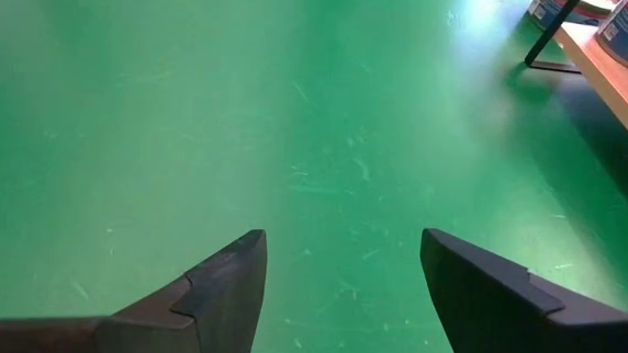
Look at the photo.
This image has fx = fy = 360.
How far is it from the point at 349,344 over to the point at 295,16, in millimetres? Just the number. 281
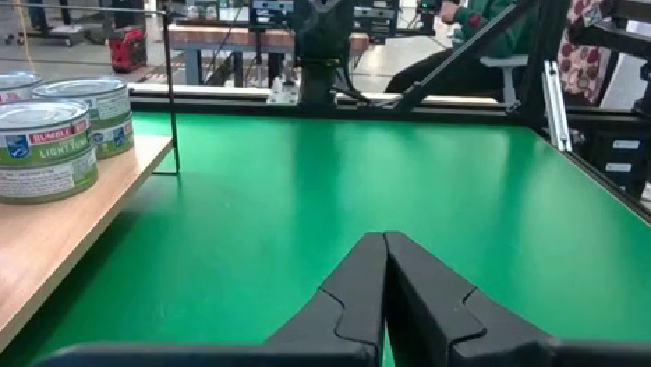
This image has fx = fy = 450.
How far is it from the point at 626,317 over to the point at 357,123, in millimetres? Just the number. 469
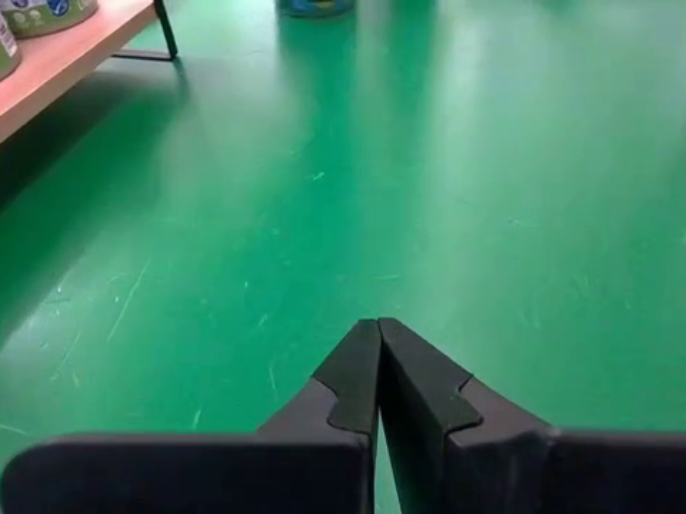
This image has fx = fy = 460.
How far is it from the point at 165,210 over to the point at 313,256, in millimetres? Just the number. 91
